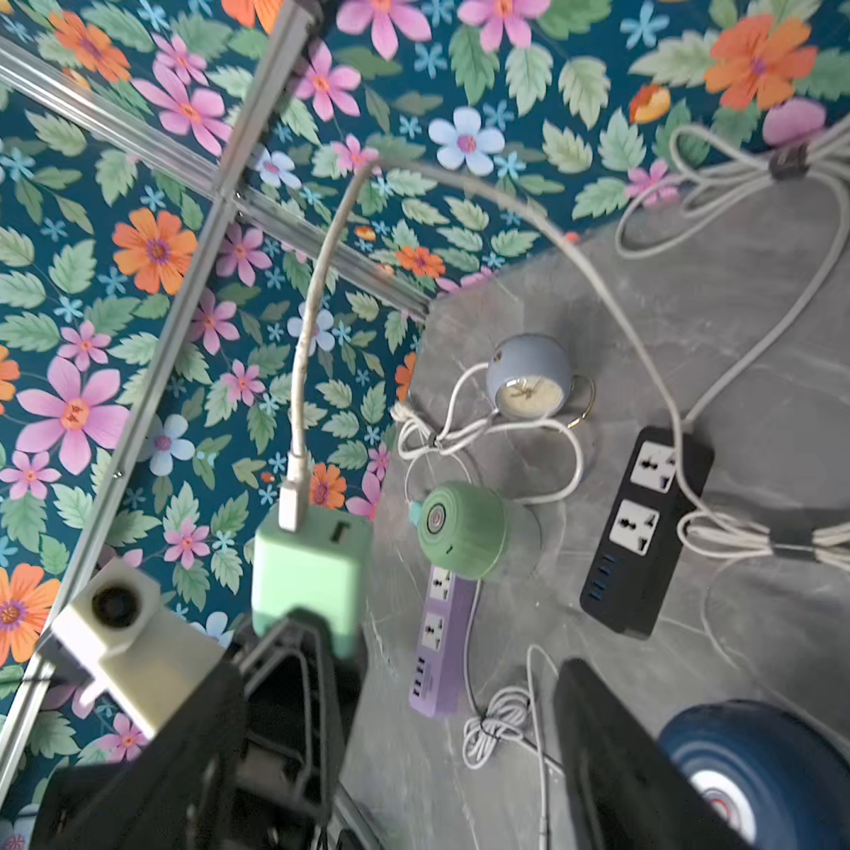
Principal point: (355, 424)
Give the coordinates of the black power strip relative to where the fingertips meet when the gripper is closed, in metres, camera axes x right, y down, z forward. (0.207, 0.036, 0.283)
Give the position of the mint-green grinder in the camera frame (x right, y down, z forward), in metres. (0.073, 0.101, 0.442)
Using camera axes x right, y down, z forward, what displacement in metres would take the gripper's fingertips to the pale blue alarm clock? (0.142, -0.086, 0.373)
